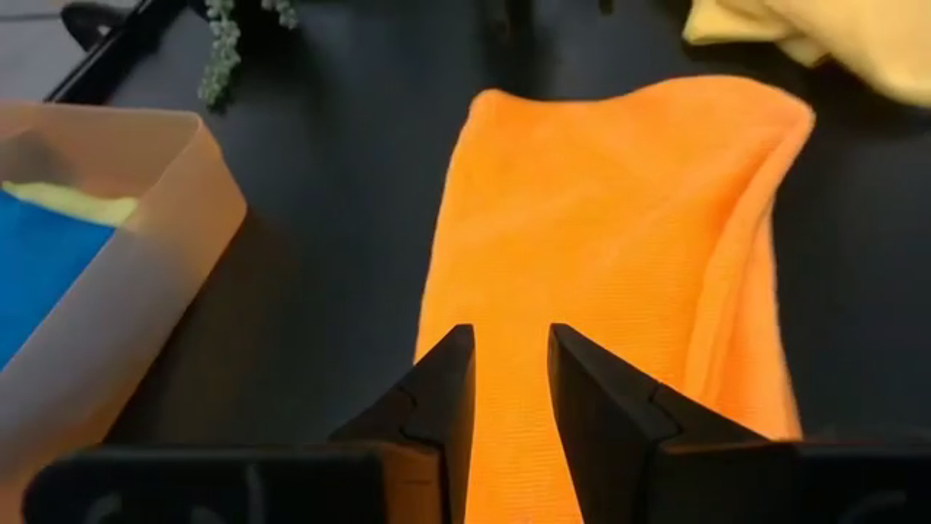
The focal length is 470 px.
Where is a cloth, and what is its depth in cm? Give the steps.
Pixel: (602, 237)
Edges: (425, 292), (776, 307)
Size in the image = sqrt((776 - 425)**2 + (307 - 292)**2) = 351 px
Physical size ~ 16.8 cm
Distance = focal length * physical size / size in the image = 470 * 16.8 / 351 = 22.5 cm
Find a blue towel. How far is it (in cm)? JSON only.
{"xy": [53, 242], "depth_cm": 27.8}
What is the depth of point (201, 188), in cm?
26.8
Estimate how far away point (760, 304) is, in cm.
21.1
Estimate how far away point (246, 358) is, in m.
0.25
